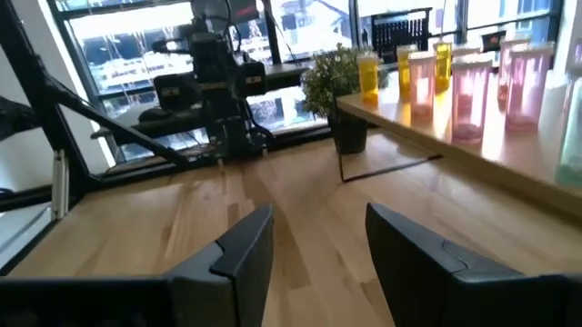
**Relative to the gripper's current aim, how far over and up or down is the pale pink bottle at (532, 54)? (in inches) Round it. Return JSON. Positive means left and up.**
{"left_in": -6, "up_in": 2}

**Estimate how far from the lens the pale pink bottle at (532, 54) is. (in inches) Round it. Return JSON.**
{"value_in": 8}

